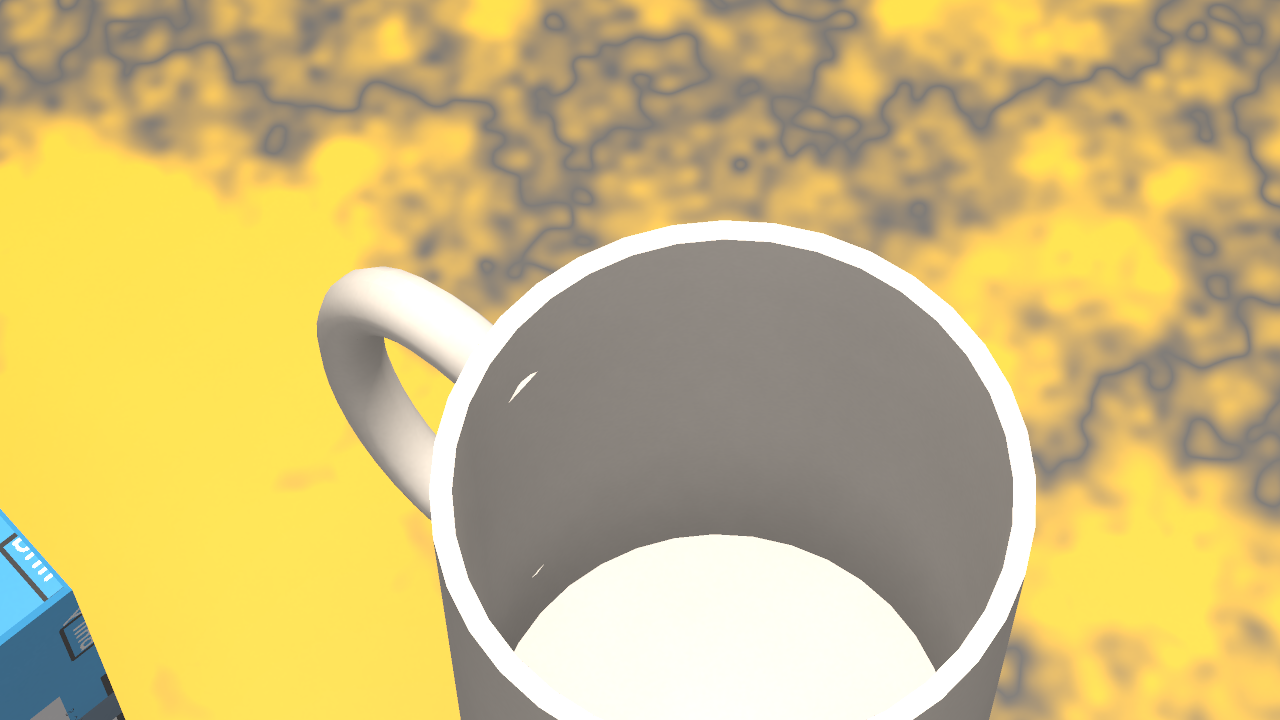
Prompt: Distance, pixel 453,280 to the mug seen at 704,481? (in inches) Tell me briefly.
Response: Close to 2.7 in.

Prompt: I'd like the distance from the camera to the mug seen at 704,481. (in inches) Tell me briefly.
Response: Somewhere near 20.3 in.

Prompt: Depth estimate for pixel 62,142, please. (in inches) Tell me briefly.
Response: Looks like 22.5 in.

